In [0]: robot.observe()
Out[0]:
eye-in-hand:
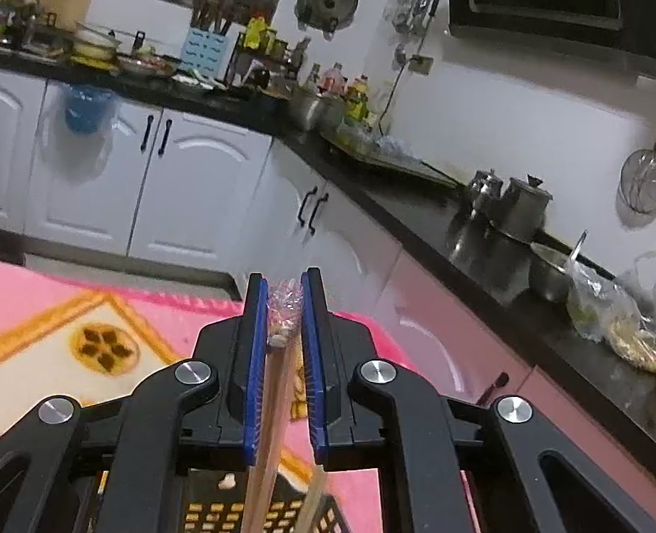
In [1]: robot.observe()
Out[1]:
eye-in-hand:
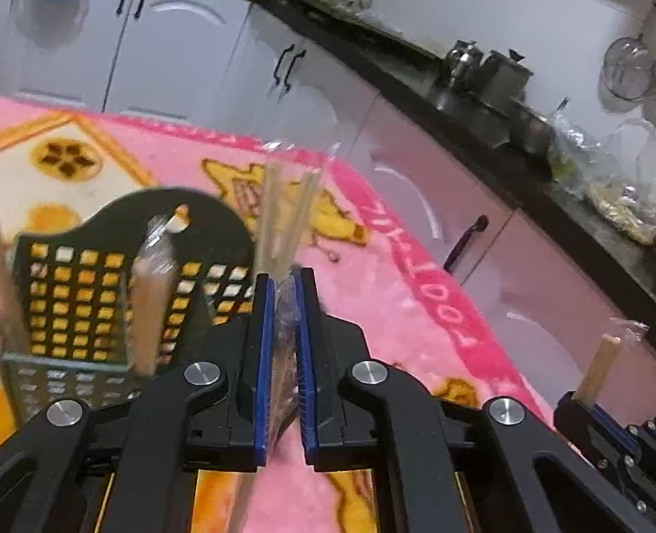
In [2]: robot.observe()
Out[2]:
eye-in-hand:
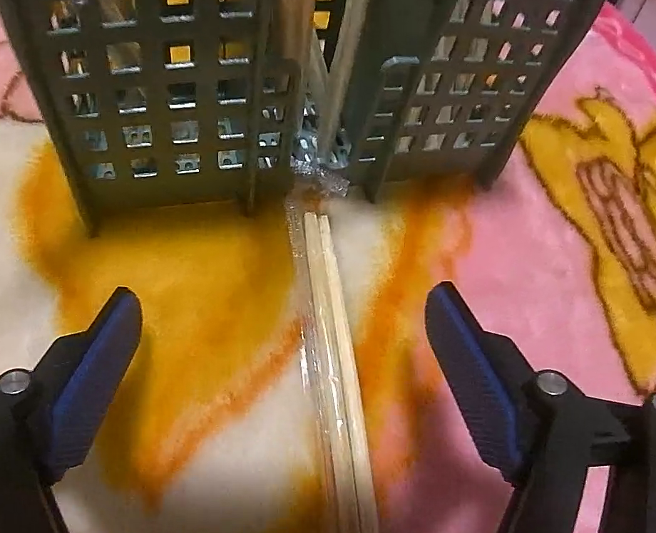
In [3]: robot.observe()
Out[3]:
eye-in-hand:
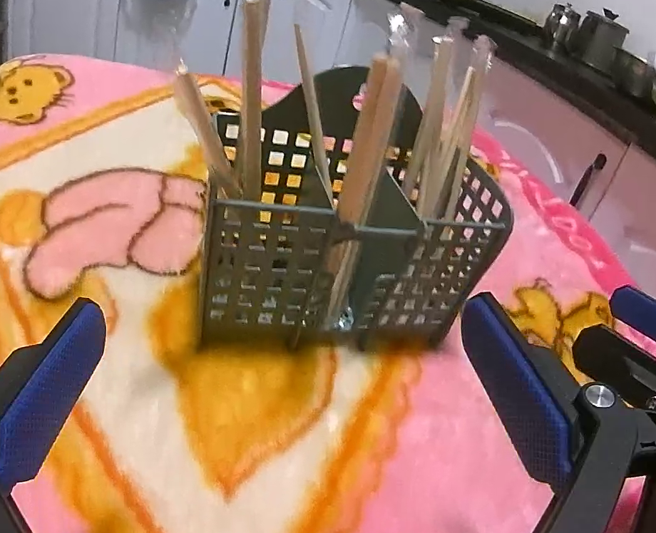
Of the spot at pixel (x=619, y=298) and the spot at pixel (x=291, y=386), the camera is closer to the spot at pixel (x=619, y=298).
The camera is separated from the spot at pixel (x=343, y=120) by two hundred sixty millimetres.
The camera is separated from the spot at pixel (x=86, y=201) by three hundred twenty-four millimetres.
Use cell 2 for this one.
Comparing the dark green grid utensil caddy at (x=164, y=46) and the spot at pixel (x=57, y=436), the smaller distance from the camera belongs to the spot at pixel (x=57, y=436).
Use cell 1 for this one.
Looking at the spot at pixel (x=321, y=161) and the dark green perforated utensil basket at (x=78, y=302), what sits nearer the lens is the dark green perforated utensil basket at (x=78, y=302).
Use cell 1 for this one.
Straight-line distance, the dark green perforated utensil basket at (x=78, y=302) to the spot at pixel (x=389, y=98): seven hundred eleven millimetres.
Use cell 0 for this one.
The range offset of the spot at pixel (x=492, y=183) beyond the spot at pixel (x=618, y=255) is one hundred ninety-three millimetres.
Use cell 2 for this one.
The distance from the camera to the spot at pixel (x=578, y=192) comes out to two hundred five millimetres.
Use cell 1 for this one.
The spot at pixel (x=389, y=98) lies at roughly seven hundred ninety-three millimetres from the camera.
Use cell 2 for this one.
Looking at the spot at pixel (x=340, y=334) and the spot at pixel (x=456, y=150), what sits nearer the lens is the spot at pixel (x=340, y=334).
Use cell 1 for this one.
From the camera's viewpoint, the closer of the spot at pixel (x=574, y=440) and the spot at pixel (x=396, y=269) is the spot at pixel (x=574, y=440).
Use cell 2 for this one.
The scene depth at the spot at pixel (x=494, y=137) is one hundred sixty-eight millimetres.
